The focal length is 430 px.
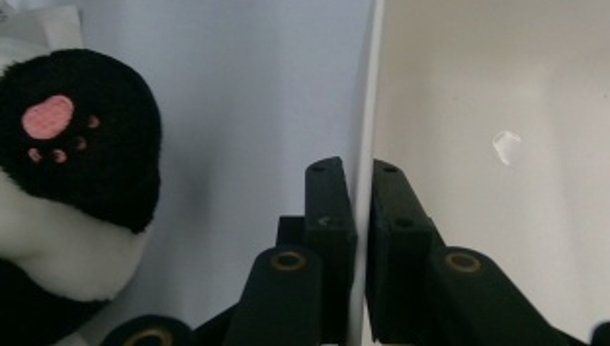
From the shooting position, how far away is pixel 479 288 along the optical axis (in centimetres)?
6.3

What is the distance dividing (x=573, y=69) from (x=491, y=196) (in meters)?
0.08

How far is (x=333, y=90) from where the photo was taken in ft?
0.77

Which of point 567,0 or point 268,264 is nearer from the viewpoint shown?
point 268,264

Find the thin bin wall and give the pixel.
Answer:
(376, 43)

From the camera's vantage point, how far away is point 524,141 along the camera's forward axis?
8.46 inches

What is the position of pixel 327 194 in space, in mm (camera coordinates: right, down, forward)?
(5, 4, 88)

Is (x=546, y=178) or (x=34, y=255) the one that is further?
(x=546, y=178)

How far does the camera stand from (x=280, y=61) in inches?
9.40

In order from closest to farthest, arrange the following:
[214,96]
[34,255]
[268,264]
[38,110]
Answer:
[268,264] → [38,110] → [34,255] → [214,96]

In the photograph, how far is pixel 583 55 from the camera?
20.6 centimetres

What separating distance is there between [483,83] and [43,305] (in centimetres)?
21.7

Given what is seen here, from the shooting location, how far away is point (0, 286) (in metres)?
0.13

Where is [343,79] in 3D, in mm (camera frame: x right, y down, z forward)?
(21, -53, 236)

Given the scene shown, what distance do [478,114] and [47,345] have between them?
214 millimetres

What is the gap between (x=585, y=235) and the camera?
0.670ft

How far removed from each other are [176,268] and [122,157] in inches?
4.55

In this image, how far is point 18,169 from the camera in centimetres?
11.6
